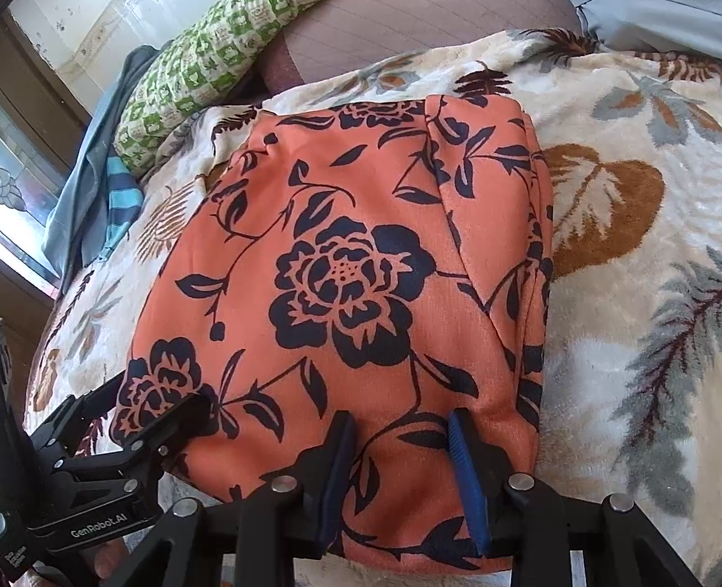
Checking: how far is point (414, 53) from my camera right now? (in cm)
34.8

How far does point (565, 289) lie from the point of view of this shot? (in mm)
150

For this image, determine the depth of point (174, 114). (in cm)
48.2

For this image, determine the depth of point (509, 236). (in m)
0.123

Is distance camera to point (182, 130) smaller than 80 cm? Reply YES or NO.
YES

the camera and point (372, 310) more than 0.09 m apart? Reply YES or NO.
YES

